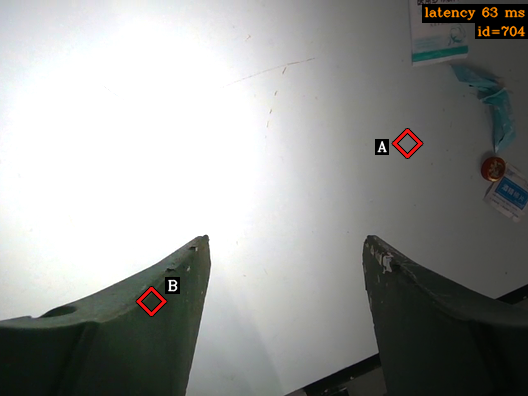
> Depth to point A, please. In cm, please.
approximately 33.1 cm
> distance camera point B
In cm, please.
approximately 8.7 cm
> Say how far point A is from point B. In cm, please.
approximately 30.5 cm
